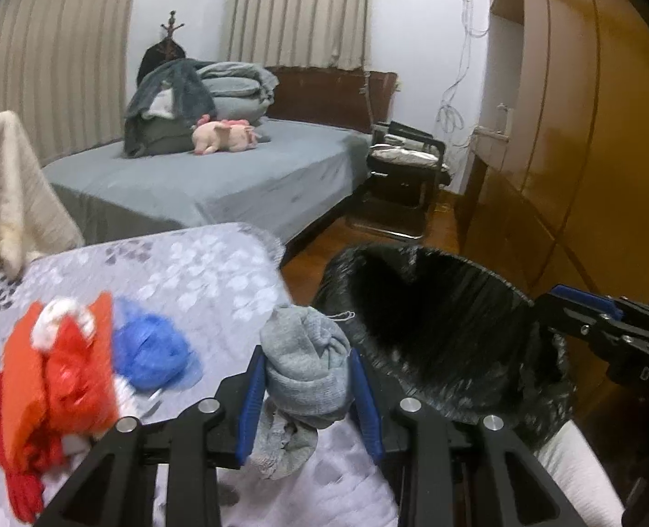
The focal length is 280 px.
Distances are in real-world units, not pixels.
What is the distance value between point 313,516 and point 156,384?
0.163 meters

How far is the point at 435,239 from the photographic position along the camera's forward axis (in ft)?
5.651

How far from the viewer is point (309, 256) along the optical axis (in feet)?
4.445

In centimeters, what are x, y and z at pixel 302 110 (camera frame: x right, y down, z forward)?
(-18.3, -139.7, 229.9)

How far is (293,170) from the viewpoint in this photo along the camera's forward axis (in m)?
1.072

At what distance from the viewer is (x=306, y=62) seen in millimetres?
2060

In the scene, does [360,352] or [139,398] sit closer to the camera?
[360,352]

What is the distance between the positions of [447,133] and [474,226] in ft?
3.597

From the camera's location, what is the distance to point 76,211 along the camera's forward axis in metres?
0.842

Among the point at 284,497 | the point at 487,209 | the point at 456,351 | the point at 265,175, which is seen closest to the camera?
the point at 284,497

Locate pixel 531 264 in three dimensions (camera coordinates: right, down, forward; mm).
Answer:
(543, -6, 591)

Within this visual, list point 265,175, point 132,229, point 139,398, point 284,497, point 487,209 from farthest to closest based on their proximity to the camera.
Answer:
1. point 487,209
2. point 265,175
3. point 132,229
4. point 139,398
5. point 284,497

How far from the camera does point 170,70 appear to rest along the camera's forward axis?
104.4cm

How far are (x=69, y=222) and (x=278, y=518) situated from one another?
27.83 inches

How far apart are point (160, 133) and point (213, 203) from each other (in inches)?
34.63

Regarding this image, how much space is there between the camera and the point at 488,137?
1.387m

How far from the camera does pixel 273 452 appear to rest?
0.316ft

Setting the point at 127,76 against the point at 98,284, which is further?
the point at 127,76

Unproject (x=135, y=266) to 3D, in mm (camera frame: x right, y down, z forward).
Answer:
(-269, 0, 338)

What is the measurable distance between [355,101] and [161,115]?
5.282 ft

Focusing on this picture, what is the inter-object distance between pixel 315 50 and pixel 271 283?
250.6 cm

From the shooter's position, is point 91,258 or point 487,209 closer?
point 91,258

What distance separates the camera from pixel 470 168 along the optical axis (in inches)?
73.58
